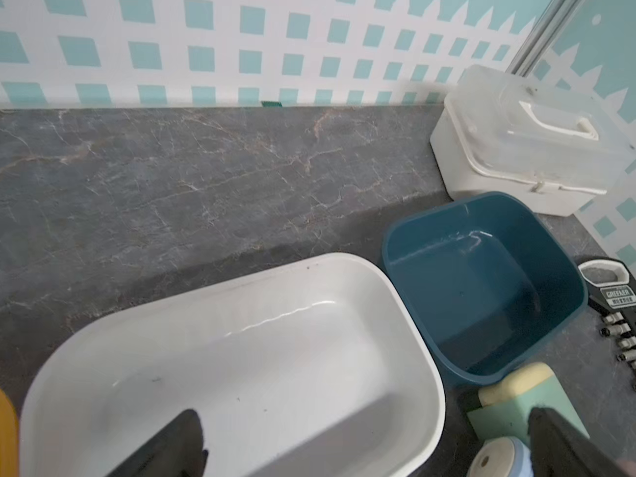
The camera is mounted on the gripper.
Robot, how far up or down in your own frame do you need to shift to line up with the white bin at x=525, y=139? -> 1.2 cm up
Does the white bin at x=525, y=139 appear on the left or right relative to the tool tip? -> right
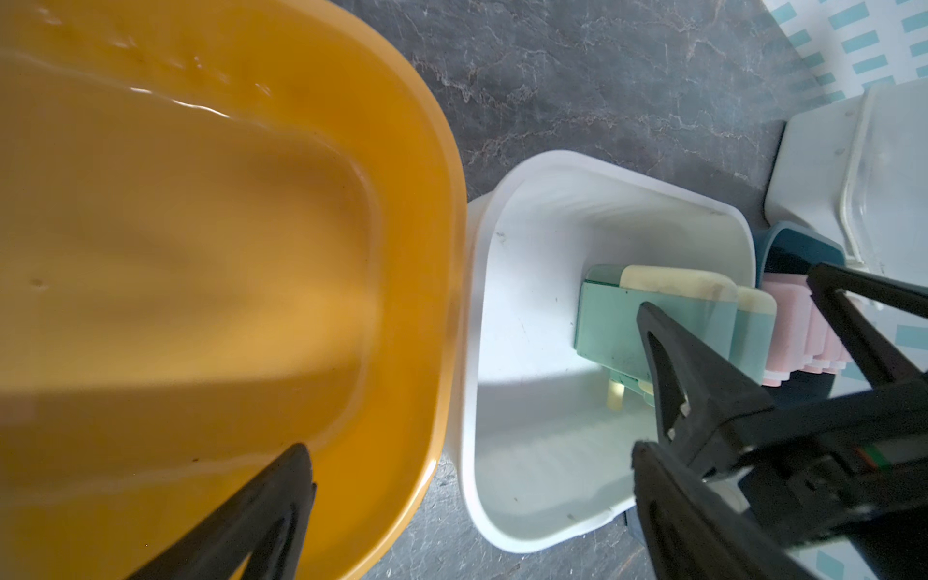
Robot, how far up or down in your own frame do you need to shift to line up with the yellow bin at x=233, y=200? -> 5.7 cm up
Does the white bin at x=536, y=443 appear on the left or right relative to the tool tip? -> right
